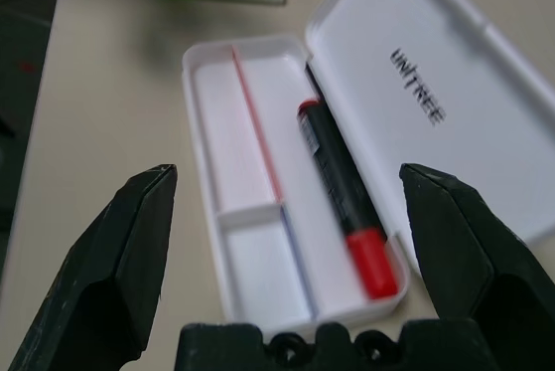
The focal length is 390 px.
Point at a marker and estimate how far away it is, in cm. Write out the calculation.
Location: (350, 201)
Endpoints: (310, 100), (388, 296)
Size in the image = sqrt((388 - 310)**2 + (296 - 100)**2) = 211 px
Actual size ~ 11.6 cm
Depth = focal length * actual size / size in the image = 390 * 11.6 / 211 = 21.4 cm
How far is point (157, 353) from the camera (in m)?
0.168
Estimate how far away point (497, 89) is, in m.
0.164
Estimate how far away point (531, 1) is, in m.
0.343
